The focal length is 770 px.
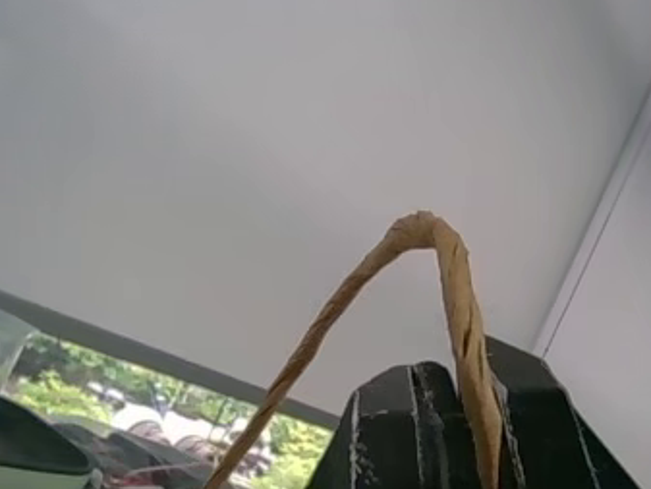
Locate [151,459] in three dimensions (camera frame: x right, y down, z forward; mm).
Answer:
(-157, 194, 685)

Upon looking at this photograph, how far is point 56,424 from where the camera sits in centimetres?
68.2

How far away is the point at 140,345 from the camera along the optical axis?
1.027 metres

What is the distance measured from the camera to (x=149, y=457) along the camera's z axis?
2.251ft

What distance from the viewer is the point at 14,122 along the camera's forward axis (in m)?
0.861

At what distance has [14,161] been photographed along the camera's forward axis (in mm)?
869

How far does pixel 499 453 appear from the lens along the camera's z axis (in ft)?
0.215

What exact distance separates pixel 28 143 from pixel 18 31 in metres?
0.116

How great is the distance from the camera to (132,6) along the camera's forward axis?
93.0 cm

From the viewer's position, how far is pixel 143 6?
0.939 meters

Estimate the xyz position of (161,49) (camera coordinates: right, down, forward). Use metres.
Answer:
(-0.195, -0.234, 0.964)

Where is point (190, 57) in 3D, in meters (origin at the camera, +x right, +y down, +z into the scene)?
(-0.166, -0.232, 0.993)

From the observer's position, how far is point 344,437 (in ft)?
0.233
